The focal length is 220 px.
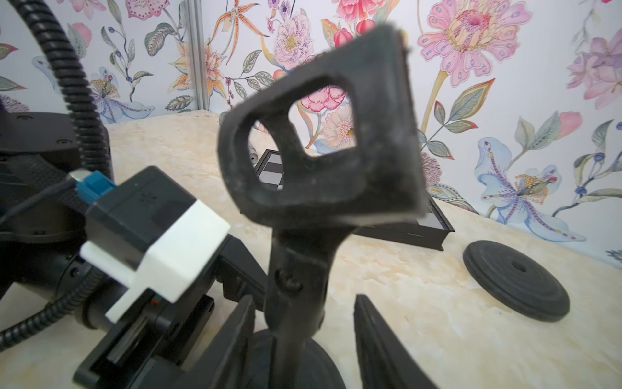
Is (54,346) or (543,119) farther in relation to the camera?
(543,119)

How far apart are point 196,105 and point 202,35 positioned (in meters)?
0.196

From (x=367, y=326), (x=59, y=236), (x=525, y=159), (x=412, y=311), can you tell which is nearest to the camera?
(x=367, y=326)

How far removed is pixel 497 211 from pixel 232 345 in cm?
57.5

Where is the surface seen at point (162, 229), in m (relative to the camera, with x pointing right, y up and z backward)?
(-0.059, -0.017, -0.091)

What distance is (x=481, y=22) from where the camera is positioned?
1.209 ft

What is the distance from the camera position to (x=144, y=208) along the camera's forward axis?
0.092 meters

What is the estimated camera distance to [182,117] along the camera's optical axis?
62.8 cm

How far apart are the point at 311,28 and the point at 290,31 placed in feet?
0.189

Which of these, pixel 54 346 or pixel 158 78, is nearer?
pixel 54 346

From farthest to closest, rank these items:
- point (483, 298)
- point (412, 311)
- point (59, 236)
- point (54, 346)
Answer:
point (483, 298) → point (412, 311) → point (54, 346) → point (59, 236)

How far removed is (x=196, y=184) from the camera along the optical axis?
38.3cm

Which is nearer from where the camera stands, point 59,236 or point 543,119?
point 59,236

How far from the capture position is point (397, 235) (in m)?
0.318

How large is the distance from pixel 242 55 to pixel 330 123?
0.317 m

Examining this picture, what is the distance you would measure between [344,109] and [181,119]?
45.7 cm

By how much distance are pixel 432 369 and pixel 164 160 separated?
500 mm

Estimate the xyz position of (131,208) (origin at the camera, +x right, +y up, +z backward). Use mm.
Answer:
(-70, -8, -88)

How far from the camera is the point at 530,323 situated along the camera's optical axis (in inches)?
10.24

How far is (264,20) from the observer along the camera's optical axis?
55.2 centimetres

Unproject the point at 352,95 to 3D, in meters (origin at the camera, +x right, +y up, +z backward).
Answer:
(0.010, 0.018, -0.045)

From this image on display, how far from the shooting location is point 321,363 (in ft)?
0.586

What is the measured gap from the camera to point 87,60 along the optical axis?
49.8 cm
